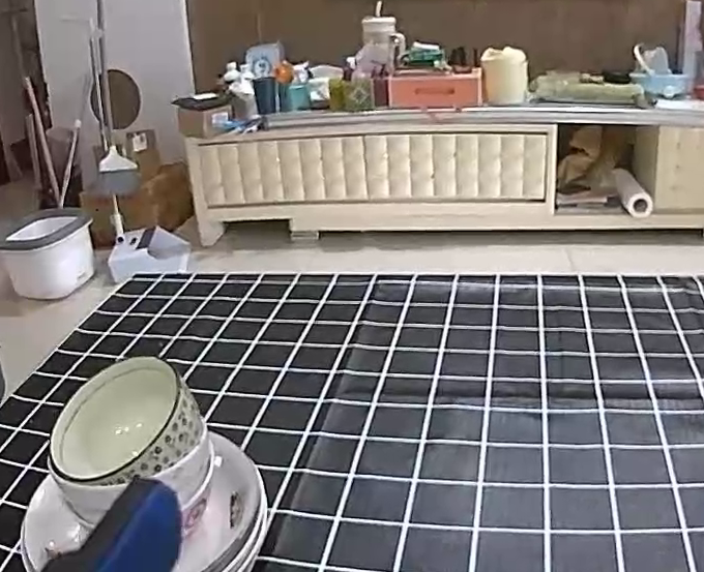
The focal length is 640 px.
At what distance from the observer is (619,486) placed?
1.388 ft

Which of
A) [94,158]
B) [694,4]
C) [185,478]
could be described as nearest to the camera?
[185,478]

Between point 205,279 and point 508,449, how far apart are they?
49.2 cm

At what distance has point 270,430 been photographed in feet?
1.755

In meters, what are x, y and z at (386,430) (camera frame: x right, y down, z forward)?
(0.028, 0.121, 0.519)

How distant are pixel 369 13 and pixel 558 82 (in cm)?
69.0

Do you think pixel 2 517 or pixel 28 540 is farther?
pixel 2 517

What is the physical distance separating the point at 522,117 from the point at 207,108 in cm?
94.1

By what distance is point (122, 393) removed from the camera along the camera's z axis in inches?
16.00

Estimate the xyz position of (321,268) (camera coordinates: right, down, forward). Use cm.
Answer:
(-8.9, -5.1, 184.3)

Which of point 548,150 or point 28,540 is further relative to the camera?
point 548,150

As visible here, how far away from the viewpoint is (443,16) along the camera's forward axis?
194.1 cm

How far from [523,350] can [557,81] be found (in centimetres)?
139.3

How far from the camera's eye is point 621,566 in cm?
35.8

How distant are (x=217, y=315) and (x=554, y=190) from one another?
1362mm

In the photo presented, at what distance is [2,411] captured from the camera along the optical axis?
59.1cm

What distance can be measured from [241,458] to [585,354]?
1.135ft

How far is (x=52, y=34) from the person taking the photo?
217.5 cm

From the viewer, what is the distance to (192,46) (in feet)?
7.117

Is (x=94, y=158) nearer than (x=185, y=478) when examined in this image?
No

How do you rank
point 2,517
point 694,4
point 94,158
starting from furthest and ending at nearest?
1. point 94,158
2. point 694,4
3. point 2,517

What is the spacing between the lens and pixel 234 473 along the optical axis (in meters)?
0.438

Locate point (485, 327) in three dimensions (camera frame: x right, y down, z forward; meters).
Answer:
(0.140, 0.044, 0.654)
